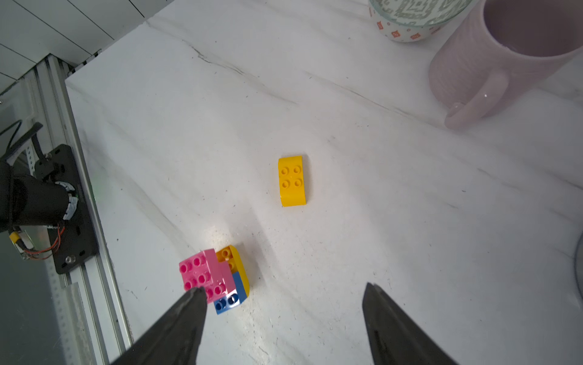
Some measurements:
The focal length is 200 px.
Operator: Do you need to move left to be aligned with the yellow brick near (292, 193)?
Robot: No.
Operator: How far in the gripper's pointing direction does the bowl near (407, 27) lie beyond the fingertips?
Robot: Around 23.3 cm.
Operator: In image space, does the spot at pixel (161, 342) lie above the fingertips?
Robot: No.
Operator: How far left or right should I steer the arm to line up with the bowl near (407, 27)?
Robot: 14.7 cm right.
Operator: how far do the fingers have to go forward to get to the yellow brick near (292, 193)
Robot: Around 16.4 cm.
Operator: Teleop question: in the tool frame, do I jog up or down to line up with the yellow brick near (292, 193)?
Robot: Down.
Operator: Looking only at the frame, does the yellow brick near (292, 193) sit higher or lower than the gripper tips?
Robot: Higher.
